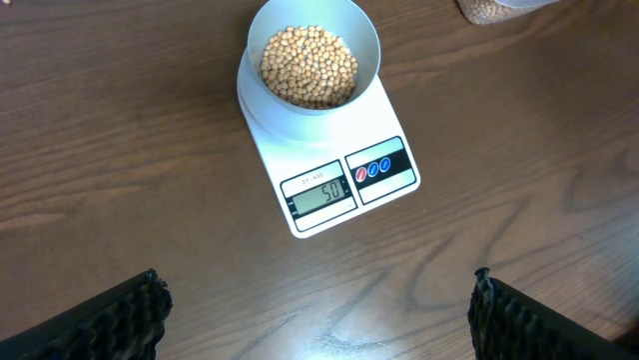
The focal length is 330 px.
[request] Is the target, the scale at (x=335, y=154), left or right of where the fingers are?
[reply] right
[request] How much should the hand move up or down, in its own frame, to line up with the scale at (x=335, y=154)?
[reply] Down by 5.3 cm.
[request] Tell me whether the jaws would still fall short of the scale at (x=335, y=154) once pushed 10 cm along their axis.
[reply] Yes.
